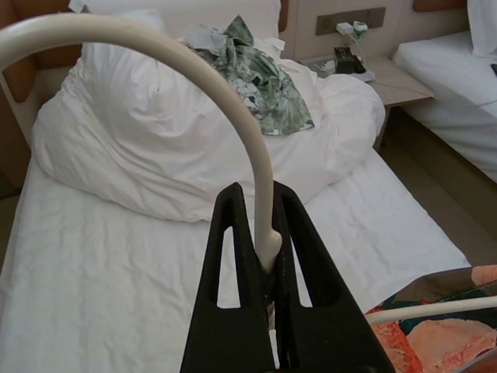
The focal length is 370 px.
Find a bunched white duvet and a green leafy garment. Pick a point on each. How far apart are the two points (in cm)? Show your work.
Bunched white duvet: pixel (131, 144), depth ≈ 103.0 cm
Green leafy garment: pixel (257, 80), depth ≈ 96.8 cm
Difference in the image plane ≈ 37.8 cm
Depth difference = 103.0 - 96.8 = 6.2 cm
Straight-line distance = sqrt(difference in the image plane^2 + depth difference^2) = sqrt(37.8^2 + 6.2^2) = 38.3 cm
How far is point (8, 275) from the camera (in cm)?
98.0
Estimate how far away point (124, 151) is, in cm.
105.4
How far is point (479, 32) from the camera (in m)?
1.635
